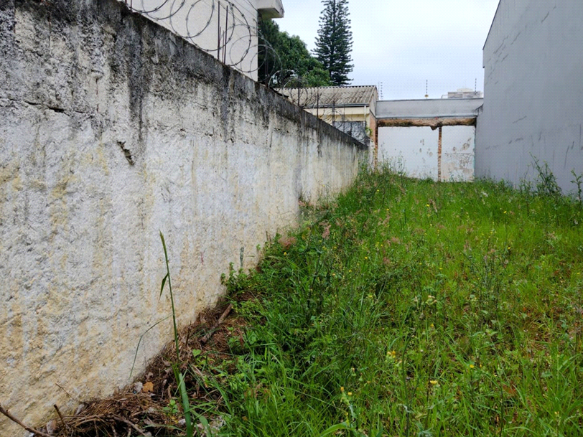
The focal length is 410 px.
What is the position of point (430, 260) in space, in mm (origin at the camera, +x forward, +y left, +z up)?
(3140, -1074, -317)

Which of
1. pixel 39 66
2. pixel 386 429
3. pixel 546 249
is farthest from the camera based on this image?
pixel 546 249

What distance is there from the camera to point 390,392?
1.75 m

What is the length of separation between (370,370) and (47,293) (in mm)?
1349

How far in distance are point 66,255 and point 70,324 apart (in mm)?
256

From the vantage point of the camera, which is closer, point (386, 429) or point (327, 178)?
point (386, 429)

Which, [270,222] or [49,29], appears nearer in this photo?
[49,29]

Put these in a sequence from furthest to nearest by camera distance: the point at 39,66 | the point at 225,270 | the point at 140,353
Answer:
1. the point at 225,270
2. the point at 140,353
3. the point at 39,66

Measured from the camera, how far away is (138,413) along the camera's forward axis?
5.45 feet

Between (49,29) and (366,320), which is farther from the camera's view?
(366,320)

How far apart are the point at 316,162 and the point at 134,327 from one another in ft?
12.4

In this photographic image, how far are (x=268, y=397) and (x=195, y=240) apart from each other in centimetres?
101

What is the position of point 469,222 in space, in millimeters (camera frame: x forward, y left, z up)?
(4351, -1915, -33)

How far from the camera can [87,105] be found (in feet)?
5.03

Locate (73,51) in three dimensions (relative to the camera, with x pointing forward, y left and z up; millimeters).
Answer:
(1458, 792, 610)

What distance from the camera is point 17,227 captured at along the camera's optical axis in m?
1.29

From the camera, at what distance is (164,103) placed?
202cm

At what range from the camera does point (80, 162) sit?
4.93 ft

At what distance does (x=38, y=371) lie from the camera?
1.40 meters

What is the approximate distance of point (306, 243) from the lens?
128 inches

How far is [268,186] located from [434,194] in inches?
160

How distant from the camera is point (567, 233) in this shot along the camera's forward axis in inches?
144

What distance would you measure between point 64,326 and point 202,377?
2.10 ft
